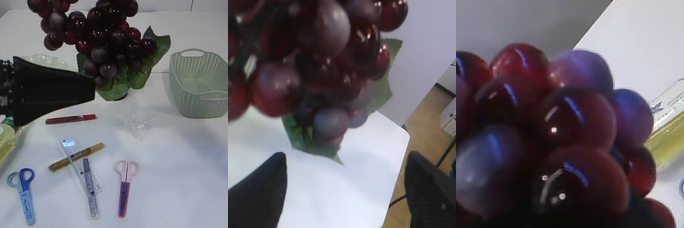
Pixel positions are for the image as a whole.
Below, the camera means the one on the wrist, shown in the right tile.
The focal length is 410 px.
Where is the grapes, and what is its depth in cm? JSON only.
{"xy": [512, 134], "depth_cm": 9.4}
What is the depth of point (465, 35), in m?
1.07
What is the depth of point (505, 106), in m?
0.10
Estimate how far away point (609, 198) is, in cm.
8.3
